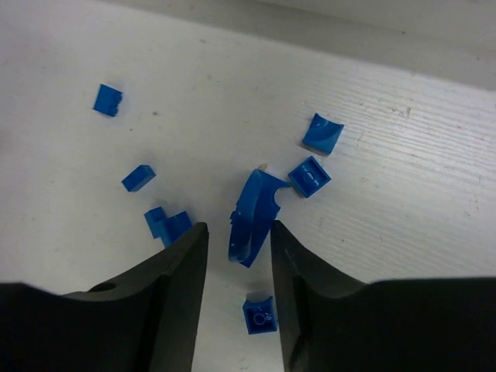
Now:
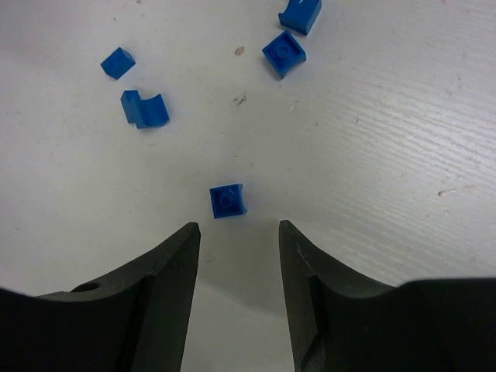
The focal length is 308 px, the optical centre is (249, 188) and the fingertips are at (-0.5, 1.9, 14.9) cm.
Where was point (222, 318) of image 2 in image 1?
out of view
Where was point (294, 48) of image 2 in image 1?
[320, 173]
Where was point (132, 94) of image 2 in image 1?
[157, 212]
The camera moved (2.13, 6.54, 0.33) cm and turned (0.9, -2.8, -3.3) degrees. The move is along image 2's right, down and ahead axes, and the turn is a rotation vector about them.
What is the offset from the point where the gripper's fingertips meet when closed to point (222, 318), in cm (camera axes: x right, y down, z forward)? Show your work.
Match in image 1: out of view, so can't triangulate
Depth by eye ≈ 16.8 cm
Right of the camera = (x − centre x) × depth / focal length = (222 − 249) × 16.8 / 308 = -1.5 cm
Down from the camera = (y − centre y) × depth / focal length = (318 − 188) × 16.8 / 308 = 7.1 cm
Offset = (right, down, depth) − fingertips = (-1.5, 7.1, 16.8) − (-0.5, 1.9, 14.9) = (-1.0, 5.2, 1.9) cm
Between the fingers? no
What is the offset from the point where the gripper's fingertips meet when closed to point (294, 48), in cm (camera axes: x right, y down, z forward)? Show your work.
Match in image 1: (320, 173)
Lens distortion: small
Without the rotation = (320, 173) rotated by (-0.9, 2.8, 3.3) degrees = (337, 182)
Shift in y = 182 − 48 = 134 px
Pixels from centre = 182 − 188 = -6 px
Depth = (focal length × move down − pixels from centre × move ahead) / shift = (308 × 6.54 − (-6) × 0.33) / 134 = (2014.32 − (-1.98)) / 134 = 2016.3 / 134 = 15.0 cm
Right of the camera = (x − centre x) × depth / focal length = (294 − 249) × 15.0 / 308 = 2.2 cm
Down from the camera = (y − centre y) × depth / focal length = (48 − 188) × 15.0 / 308 = -6.8 cm
Offset = (right, down, depth) − fingertips = (2.2, -6.8, 15.0) − (-0.5, 1.9, 14.9) = (2.7, -8.7, 0.1) cm
Between the fingers? no
